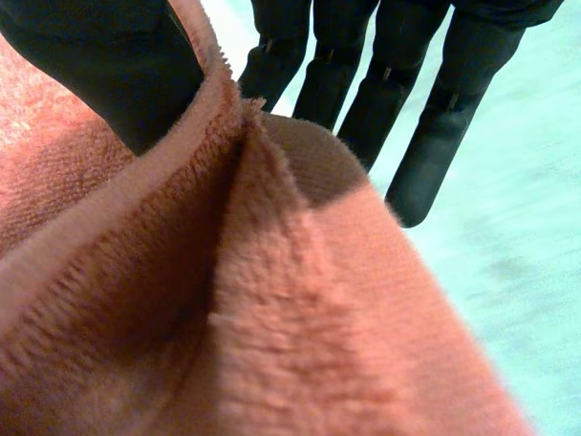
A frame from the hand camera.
Q1. From the point at [507, 370], how far is the point at [575, 387] (millimeters)?
A1. approx. 74 millimetres

Q2. Distance between the point at [505, 140] and the point at [528, 113] please
In millimeters, please.
A2. approx. 40 millimetres

Q3. what depth is the point at [548, 300] at
In millimeters, please.
A3. approx. 482 millimetres

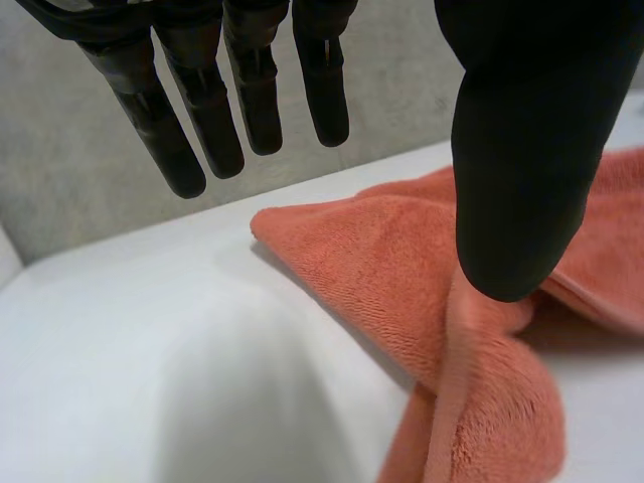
Q4. From the point at [376, 170], how far is the point at [26, 416] (millimeters)?
A4. approx. 584 millimetres

Q5. Distance between the point at [33, 224] and the point at [118, 447] please
In millimeters, please.
A5. approx. 527 millimetres

Q6. what depth is the point at [48, 356] at
In millimeters, please.
A6. approx. 345 millimetres

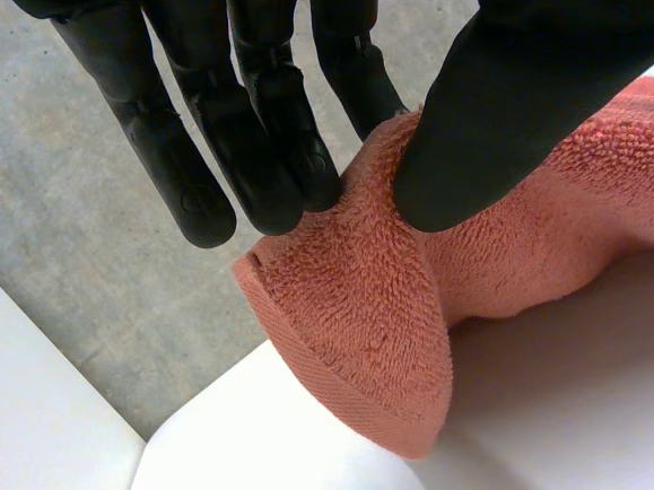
Q7. From the point at [67, 390], how far is the point at [2, 142] (millimeters)?
A7. approx. 325 millimetres

Q8. Distance between the point at [103, 401] and the point at [260, 403] please
In millimeters, please.
A8. approx. 254 millimetres

Q9. what depth is the point at [260, 403] at
In millimeters, please.
A9. approx. 487 millimetres

